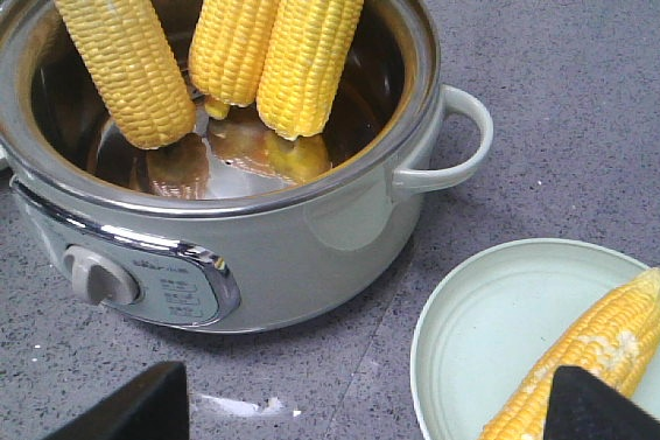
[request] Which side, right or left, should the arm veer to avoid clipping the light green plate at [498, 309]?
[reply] left
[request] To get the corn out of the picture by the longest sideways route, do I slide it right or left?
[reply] right
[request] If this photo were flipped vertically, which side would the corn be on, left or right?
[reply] left
